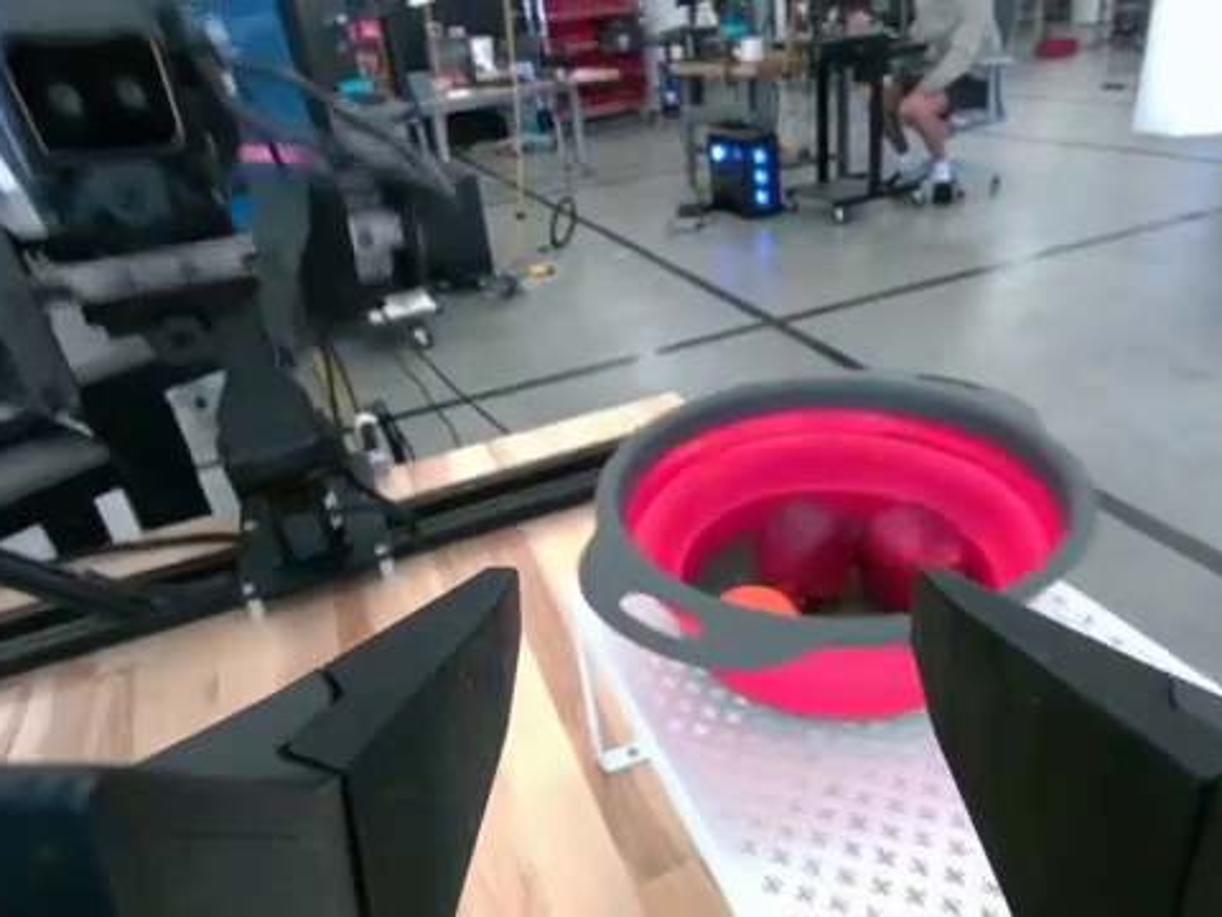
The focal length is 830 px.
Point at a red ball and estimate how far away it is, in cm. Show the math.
Position in the image: (912, 543)
Endpoints: (863, 586), (943, 518)
Apparent size = sqrt((943 - 863)^2 + (586 - 518)^2) = 105 px
Physical size: about 4.8 cm
Depth = focal length * physical size / apparent size = 830 * 4.8 / 105 = 37.9 cm
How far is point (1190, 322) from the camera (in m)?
3.07
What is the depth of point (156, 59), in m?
0.27
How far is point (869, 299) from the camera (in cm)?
359.8
